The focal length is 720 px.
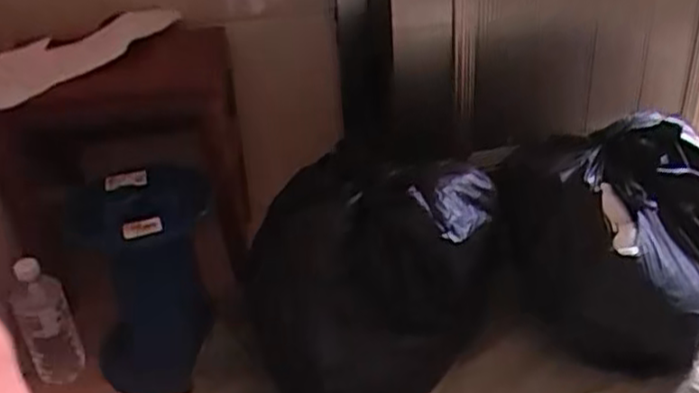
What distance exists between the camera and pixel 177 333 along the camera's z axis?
1.027m

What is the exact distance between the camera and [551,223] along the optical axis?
1.036 meters

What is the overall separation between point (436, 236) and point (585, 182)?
0.841ft

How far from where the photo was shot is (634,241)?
102.9 cm

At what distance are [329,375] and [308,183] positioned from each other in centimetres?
29.3

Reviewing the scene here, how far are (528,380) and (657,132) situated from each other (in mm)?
444

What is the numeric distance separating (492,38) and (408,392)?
2.148 ft

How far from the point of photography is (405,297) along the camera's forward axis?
40.37 inches

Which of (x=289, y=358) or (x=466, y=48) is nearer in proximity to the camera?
(x=289, y=358)

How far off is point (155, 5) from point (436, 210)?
459 millimetres

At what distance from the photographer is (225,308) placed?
3.571ft

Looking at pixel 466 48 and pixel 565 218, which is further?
pixel 466 48

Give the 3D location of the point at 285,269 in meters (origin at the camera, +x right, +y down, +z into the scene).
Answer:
(-0.091, 0.105, 1.048)

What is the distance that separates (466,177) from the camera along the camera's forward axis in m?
1.053

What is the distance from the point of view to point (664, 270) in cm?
102.2

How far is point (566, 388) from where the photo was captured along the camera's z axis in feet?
3.388

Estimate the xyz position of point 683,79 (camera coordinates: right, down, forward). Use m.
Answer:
(0.698, -0.244, 1.471)

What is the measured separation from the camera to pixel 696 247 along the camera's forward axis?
108.6 centimetres

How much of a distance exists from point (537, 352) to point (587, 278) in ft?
0.435

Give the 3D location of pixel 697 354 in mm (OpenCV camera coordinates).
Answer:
(526, 240, 1070)
